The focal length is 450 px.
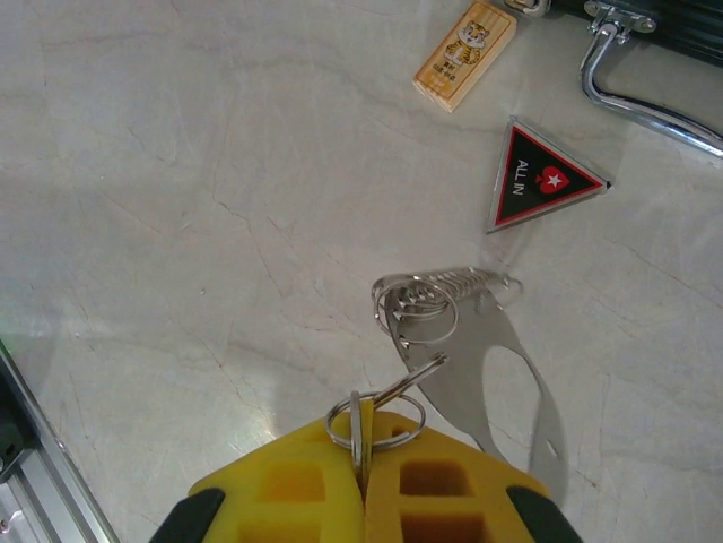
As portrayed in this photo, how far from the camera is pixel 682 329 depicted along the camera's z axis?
22.5 cm

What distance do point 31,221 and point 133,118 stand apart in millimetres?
132

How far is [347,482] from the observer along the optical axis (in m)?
0.066

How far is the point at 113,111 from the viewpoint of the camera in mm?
359

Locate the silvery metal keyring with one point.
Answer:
(452,396)

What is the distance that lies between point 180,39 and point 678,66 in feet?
1.097

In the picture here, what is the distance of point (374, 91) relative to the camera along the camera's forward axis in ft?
0.948

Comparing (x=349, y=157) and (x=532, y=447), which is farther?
(x=349, y=157)

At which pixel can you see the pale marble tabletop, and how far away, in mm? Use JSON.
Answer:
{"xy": [171, 226], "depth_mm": 331}

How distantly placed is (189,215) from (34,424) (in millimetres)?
219

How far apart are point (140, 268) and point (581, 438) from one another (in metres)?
0.316

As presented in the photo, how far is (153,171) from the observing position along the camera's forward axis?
13.42 inches

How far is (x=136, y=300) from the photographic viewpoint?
0.336 metres

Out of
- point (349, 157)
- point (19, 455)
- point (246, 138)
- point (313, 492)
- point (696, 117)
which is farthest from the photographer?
point (19, 455)

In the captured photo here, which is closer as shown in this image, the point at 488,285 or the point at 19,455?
the point at 488,285

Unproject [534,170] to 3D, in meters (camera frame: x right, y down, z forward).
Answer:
(0.100, -0.058, 0.248)

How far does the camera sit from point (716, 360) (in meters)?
0.220

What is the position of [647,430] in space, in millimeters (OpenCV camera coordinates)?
(150, 81, 227)

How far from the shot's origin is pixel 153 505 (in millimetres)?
316

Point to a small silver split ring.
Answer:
[375, 422]
